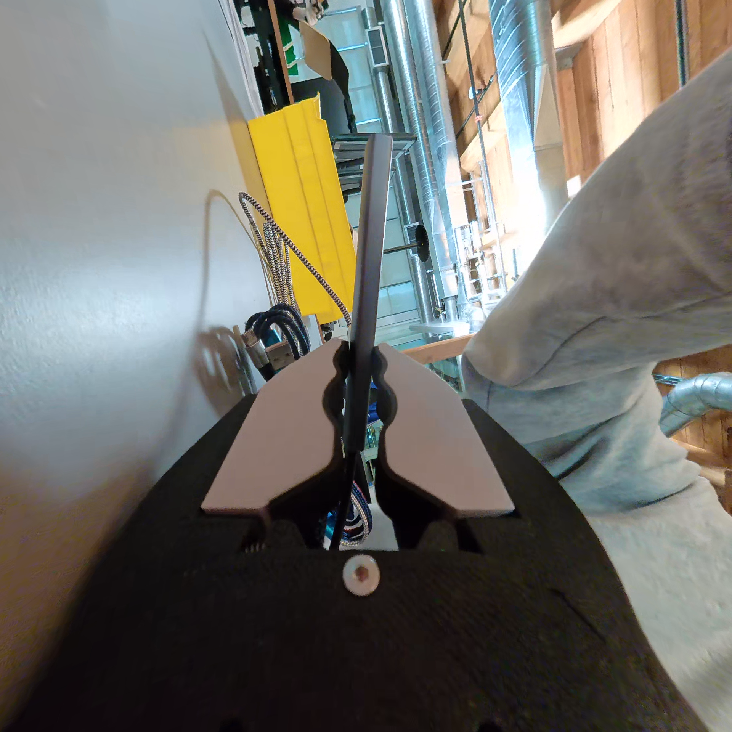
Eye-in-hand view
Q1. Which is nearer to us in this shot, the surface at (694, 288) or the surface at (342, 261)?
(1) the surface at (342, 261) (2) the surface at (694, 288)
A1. (2) the surface at (694, 288)

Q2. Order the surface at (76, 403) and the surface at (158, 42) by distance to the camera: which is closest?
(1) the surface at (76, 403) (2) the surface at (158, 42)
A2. (1) the surface at (76, 403)

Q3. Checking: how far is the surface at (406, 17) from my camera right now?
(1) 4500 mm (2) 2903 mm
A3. (1) 4500 mm

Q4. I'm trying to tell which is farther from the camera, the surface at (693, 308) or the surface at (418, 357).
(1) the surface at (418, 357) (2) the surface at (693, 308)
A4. (1) the surface at (418, 357)

